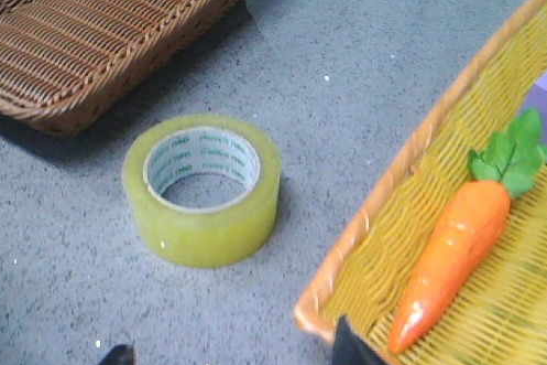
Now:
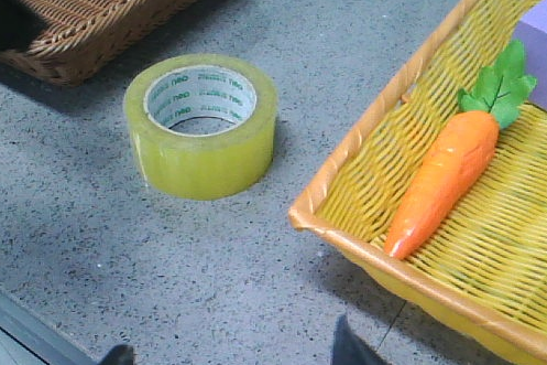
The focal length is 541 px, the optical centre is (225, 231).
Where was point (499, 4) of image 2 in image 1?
[511, 58]
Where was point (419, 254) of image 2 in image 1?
[428, 336]
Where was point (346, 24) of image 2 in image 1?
[351, 66]
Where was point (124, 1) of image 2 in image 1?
[123, 55]
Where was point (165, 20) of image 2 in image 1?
[165, 62]
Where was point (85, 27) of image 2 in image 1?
[82, 86]
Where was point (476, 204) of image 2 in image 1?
[485, 278]
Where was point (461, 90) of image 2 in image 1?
[472, 152]
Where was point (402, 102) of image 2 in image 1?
[411, 172]
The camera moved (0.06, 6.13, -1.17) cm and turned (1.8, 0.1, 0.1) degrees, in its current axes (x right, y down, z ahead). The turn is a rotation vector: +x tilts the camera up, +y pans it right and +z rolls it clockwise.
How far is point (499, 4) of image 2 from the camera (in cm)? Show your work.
Same point in image 1: (511, 58)
Lens distortion: small
Corrected for the turn = (511, 58) rotated by (-1.8, -0.1, -0.1) degrees = (507, 76)
Parallax in y = 76 - 4 = 72 px
Pixels from centre = 76 - 231 = -155 px
Depth = (focal length · move down - pixels from centre · move ahead) / parallax = (541 · 6.13 - (-155) · (-1.17)) / 72 = (3316.33 - 181.35) / 72 = 3134.98 / 72 = 43.5 cm
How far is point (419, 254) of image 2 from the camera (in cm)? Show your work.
Same point in image 1: (428, 336)
Lens distortion: small
Corrected for the turn = (428, 336) rotated by (-1.8, -0.1, -0.1) degrees = (428, 353)
Parallax in y = 353 - 254 = 99 px
Pixels from centre = 353 - 231 = 122 px
Depth = (focal length · move down - pixels from centre · move ahead) / parallax = (541 · 6.13 - 122 · (-1.17)) / 99 = (3316.33 - (-142.74)) / 99 = 3459.07 / 99 = 34.9 cm
